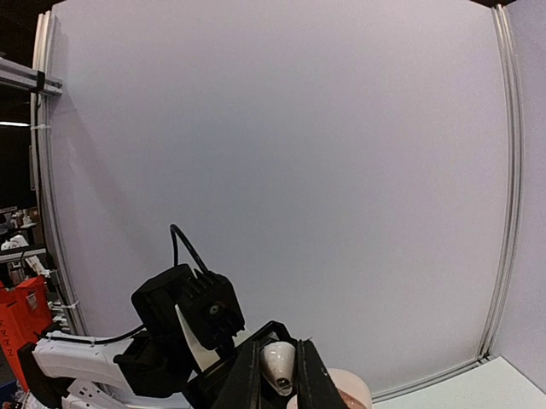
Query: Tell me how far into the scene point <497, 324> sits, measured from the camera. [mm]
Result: Somewhere near 590 mm.
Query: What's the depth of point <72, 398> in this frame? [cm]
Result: About 30 cm.
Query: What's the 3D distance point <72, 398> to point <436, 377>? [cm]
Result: Roughly 82 cm in a straight line.
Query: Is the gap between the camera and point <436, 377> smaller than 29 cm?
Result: nope
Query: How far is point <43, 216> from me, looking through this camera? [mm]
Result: That's 439 mm.
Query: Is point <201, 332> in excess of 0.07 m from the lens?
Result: yep
